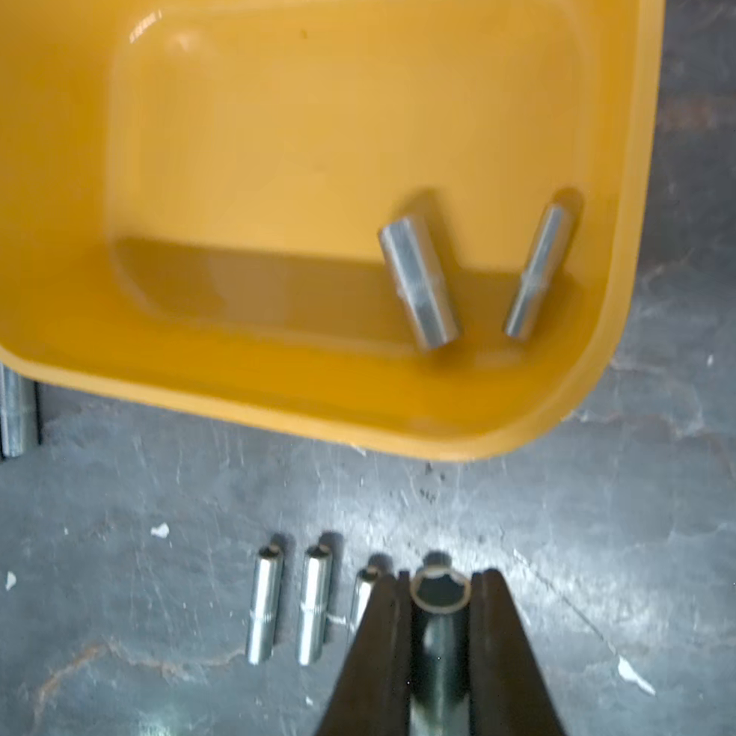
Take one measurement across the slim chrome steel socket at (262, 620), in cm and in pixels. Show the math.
Actual size ≈ 5.1 cm
Edge pixels: (258, 663), (272, 544)
Size in the image = √((272 − 258)² + (663 − 544)²) = 120 px
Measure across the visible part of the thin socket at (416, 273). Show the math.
Actual size ≈ 4.6 cm
Edge pixels: (398, 220), (441, 345)
Size in the image = √((441 − 398)² + (345 − 220)²) = 132 px
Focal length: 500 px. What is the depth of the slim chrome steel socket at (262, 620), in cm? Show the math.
Distance = focal length × actual size ÷ size in the image = 500 × 5.1 ÷ 120 = 21.2 cm
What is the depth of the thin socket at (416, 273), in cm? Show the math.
Distance = focal length × actual size ÷ size in the image = 500 × 4.6 ÷ 132 = 17.4 cm
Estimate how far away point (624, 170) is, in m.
0.12
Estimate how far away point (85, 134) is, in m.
0.23
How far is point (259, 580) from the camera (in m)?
0.22
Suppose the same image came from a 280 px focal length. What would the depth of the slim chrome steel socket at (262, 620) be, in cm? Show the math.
Distance = focal length × actual size ÷ size in the image = 280 × 5.1 ÷ 120 = 11.9 cm
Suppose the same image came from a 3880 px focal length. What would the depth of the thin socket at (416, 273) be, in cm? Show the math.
Distance = focal length × actual size ÷ size in the image = 3880 × 4.6 ÷ 132 = 135.2 cm
